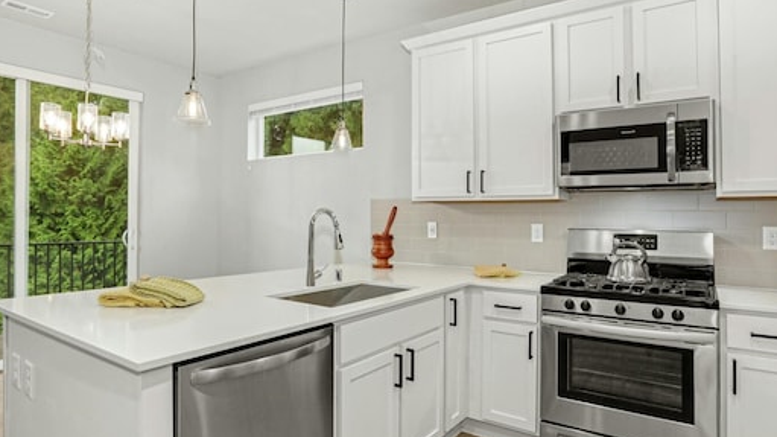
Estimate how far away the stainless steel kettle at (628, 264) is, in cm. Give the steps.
Edges: (628, 240), (628, 283)
Real span ≈ 23.5 cm
Apparent span = 283 − 240 = 43 px
Focal length ≈ 490 px
Distance = focal length × real span / apparent span = 490 × 23.5 / 43 = 267.8 cm
